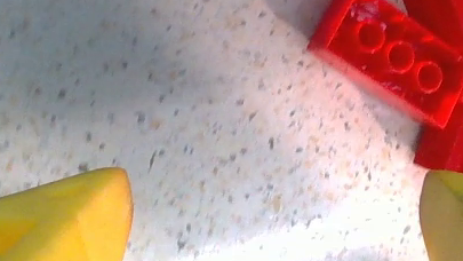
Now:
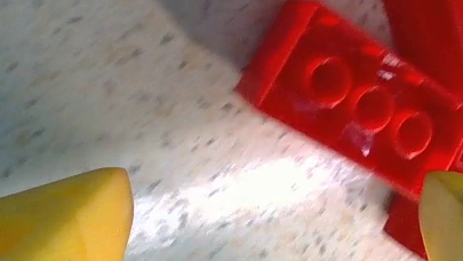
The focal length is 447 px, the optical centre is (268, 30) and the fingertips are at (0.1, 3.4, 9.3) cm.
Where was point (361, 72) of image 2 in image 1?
[391, 32]
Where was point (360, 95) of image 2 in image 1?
[391, 46]
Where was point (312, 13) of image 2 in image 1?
out of view
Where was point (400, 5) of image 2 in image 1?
out of view
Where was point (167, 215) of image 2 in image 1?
[260, 138]
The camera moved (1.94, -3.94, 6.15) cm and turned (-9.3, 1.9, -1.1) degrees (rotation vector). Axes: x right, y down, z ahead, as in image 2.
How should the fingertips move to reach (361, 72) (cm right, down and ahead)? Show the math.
Same point in image 1: (391, 32)
Lens distortion: small
Without the rotation = (391, 32) rotated by (9.3, -1.9, 1.1) degrees = (377, -39)
Parallax in y = -39 - 72 = -111 px
Pixels from centre = -39 - 30 = -69 px
Depth = (focal length · move down - pixels from centre · move ahead) / parallax = (447 · (-3.94) - (-69) · 6.15) / (-111) = (-1761.18 - (-424.35)) / (-111) = -1336.83 / (-111) = 12.0 cm
Right of the camera = (x - centre x) · depth / focal length = (361 - 268) · 12.0 / 447 = 2.5 cm
Down from the camera = (y - centre y) · depth / focal length = (72 - 30) · 12.0 / 447 = 1.1 cm
Offset = (right, down, depth) - fingertips = (2.5, 1.1, 12.0) - (0.1, 3.4, 9.3) = (2.4, -2.3, 2.7) cm
Is that point where the fingertips would close? no
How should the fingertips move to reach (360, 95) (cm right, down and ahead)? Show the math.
Same point in image 1: (391, 46)
Lens distortion: small
Without the rotation = (391, 46) rotated by (9.3, -1.9, 1.1) degrees = (376, -24)
Parallax in y = -24 - 95 = -119 px
Pixels from centre = -24 - 30 = -54 px
Depth = (focal length · move down - pixels from centre · move ahead) / parallax = (447 · (-3.94) - (-54) · 6.15) / (-119) = (-1761.18 - (-332.1)) / (-119) = -1429.08 / (-119) = 12.0 cm
Right of the camera = (x - centre x) · depth / focal length = (360 - 268) · 12.0 / 447 = 2.5 cm
Down from the camera = (y - centre y) · depth / focal length = (95 - 30) · 12.0 / 447 = 1.7 cm
Offset = (right, down, depth) - fingertips = (2.5, 1.7, 12.0) - (0.1, 3.4, 9.3) = (2.4, -1.7, 2.7) cm
Is that point where the fingertips would close? no
